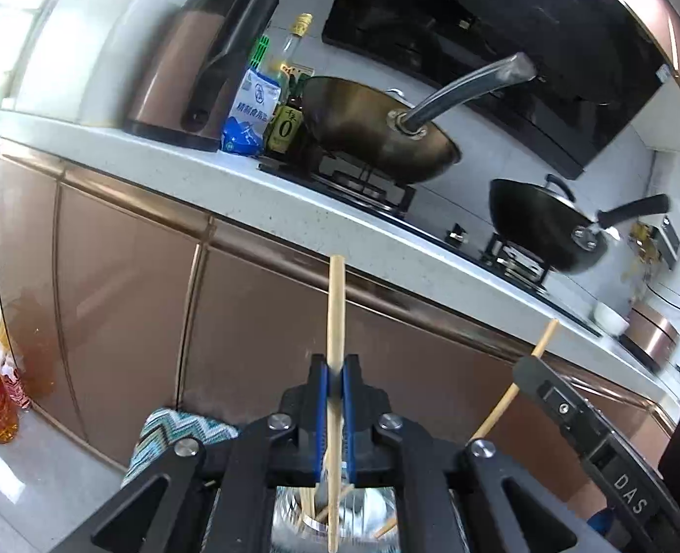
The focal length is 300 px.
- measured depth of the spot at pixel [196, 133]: 0.309 meters.
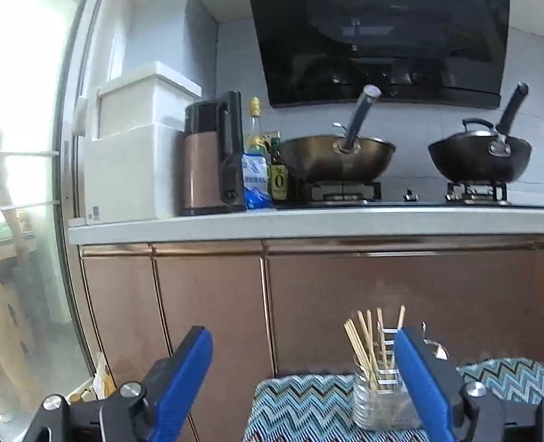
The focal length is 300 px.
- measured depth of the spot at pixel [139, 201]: 0.620 meters.
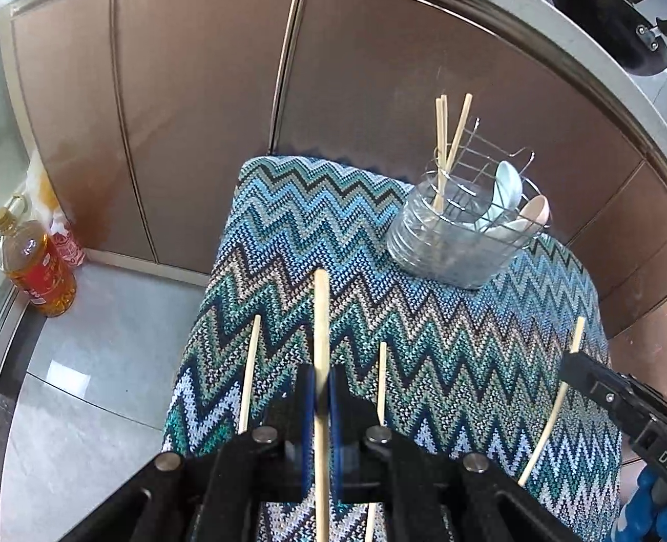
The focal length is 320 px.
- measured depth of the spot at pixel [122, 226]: 0.591 meters.
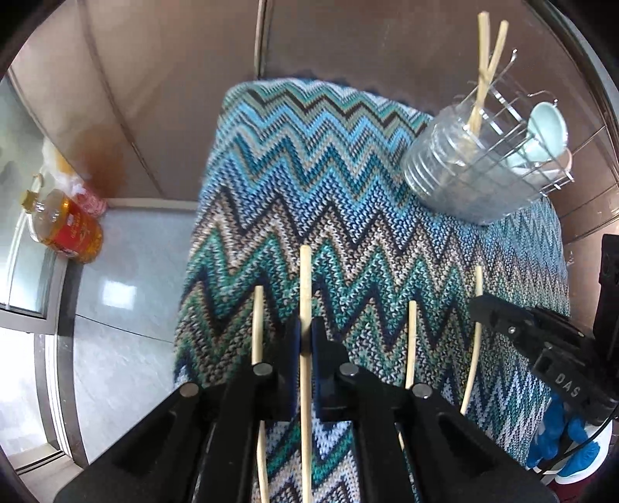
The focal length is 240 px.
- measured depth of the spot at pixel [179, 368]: 0.132 meters.
